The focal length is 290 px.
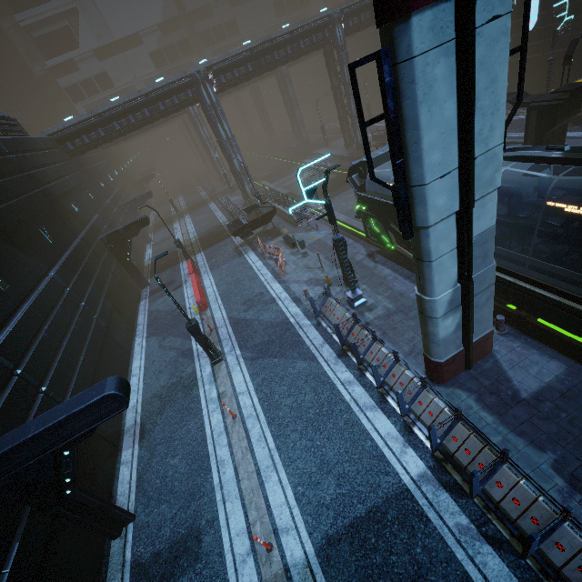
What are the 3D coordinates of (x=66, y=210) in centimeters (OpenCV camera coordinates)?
(-1461, -525, 1897)

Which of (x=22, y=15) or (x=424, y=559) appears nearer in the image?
(x=424, y=559)

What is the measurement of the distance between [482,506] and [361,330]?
5.89m

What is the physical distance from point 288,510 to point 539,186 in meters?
11.9

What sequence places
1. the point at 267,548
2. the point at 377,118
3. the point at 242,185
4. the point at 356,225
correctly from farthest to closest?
the point at 242,185
the point at 356,225
the point at 267,548
the point at 377,118

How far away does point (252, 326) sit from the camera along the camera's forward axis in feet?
48.9

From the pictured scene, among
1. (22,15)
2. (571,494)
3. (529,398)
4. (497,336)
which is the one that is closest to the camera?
(571,494)

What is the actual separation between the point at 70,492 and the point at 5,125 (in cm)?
2172

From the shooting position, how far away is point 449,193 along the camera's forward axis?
5812mm

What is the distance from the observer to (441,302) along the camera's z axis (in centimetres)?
727

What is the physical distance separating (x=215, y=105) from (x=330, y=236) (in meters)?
19.5

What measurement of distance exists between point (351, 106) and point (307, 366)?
97.8 ft

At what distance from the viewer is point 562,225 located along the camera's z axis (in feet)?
24.7

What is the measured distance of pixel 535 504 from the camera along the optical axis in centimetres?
598

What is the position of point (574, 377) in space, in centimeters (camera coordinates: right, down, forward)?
(786, 241, 808)

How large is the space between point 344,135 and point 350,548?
36.9 m

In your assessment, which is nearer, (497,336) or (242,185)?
(497,336)

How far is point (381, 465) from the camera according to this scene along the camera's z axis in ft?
26.5

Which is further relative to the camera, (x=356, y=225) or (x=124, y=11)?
(x=124, y=11)

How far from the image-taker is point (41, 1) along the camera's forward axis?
45.8 m

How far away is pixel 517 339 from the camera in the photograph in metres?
9.48

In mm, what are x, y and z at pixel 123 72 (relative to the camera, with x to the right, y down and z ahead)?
(-30197, -39363, 52375)

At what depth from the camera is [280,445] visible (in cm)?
955
